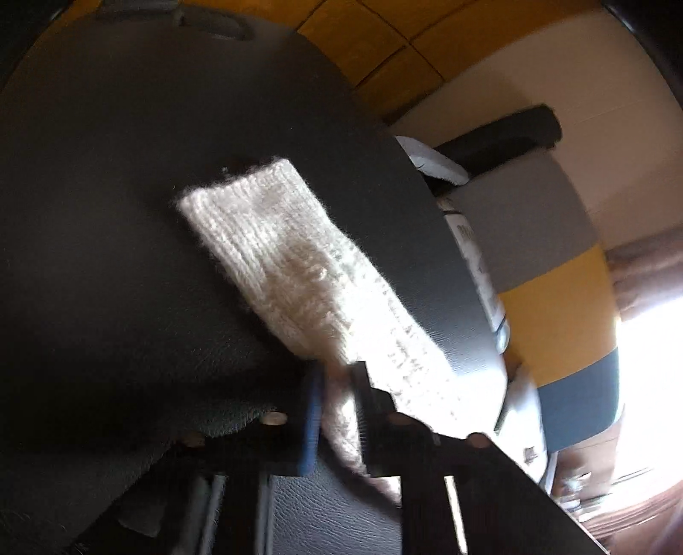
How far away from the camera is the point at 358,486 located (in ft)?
0.394

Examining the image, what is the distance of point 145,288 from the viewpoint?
0.293 ft

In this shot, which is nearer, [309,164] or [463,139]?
[309,164]

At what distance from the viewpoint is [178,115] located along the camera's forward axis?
0.120 metres

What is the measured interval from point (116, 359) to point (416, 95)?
51.61 inches

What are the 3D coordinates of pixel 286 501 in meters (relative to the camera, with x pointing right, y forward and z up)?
(-0.023, 0.094, -0.096)

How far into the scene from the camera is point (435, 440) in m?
0.065

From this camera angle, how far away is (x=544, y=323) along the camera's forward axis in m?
0.641

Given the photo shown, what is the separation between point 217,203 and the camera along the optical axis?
0.114 m

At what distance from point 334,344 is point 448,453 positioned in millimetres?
71

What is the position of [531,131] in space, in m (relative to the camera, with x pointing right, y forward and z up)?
(0.664, 0.569, 0.558)

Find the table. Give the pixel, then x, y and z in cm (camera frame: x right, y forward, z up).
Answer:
(128, 171), at (-10.8, 9.3, 6.5)

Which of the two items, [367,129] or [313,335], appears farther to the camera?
[367,129]

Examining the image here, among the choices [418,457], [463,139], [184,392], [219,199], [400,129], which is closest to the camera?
[418,457]

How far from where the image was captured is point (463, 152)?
28.60 inches

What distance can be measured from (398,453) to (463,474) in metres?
0.021

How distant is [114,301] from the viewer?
79mm

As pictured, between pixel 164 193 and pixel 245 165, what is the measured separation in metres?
0.056
